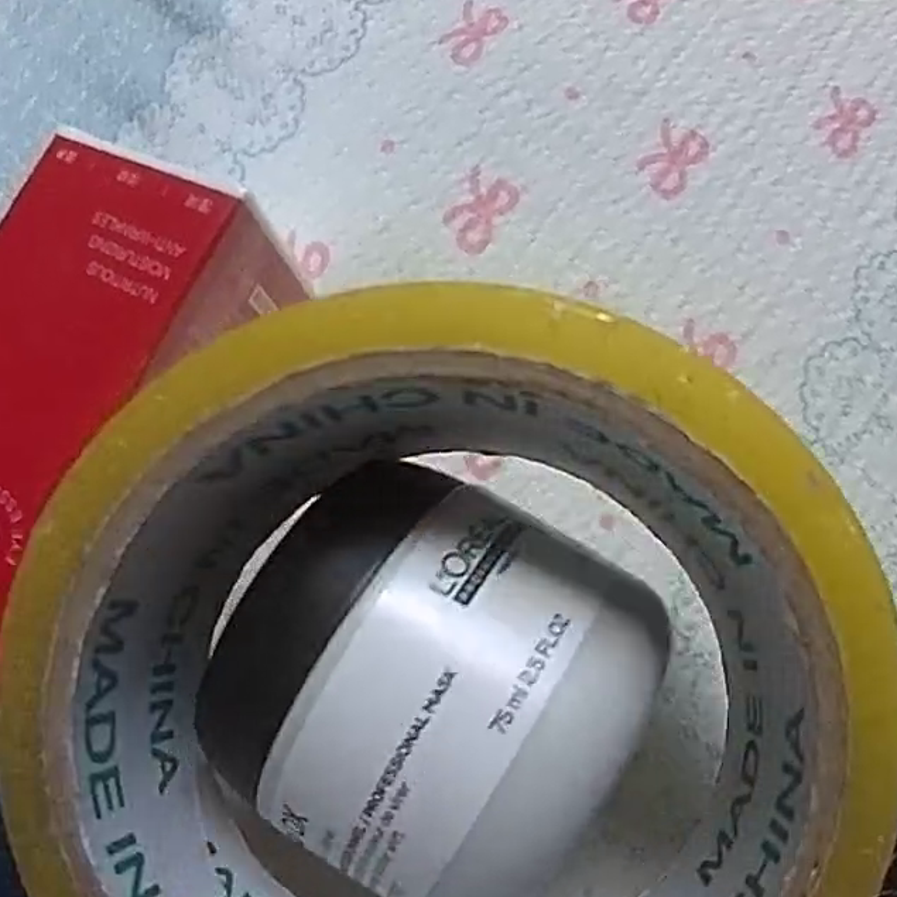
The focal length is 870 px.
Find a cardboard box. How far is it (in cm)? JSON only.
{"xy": [115, 266], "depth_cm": 11.2}
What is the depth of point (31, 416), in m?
0.109
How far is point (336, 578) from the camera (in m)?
0.095
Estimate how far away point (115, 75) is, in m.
0.178
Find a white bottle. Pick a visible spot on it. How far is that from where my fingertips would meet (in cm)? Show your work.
Where the fingertips would meet: at (451, 691), depth ≈ 12.9 cm
White bottle: at (428, 694), depth ≈ 8.9 cm
Forward = object depth - fingertip depth = 8.9 - 12.9 = -4.0 cm
Right of the fingertips ≈ -0.3 cm
Down from the fingertips ≈ -1.1 cm
Distance = √(forward² + right² + down²) = √((-4.0)² + (-0.3)² + (-1.1)²) = 4.2 cm
